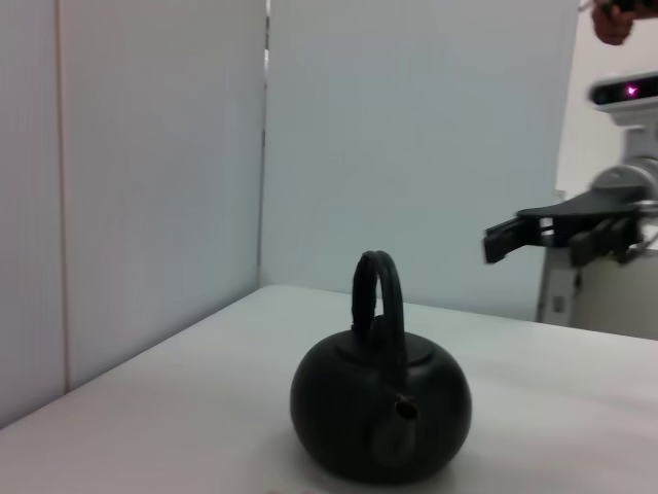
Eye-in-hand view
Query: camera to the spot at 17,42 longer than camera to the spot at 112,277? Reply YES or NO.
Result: NO
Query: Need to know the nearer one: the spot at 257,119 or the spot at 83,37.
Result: the spot at 83,37
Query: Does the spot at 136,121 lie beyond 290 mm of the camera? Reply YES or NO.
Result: YES
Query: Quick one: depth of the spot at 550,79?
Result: 777 mm
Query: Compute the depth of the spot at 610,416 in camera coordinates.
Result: 553 mm
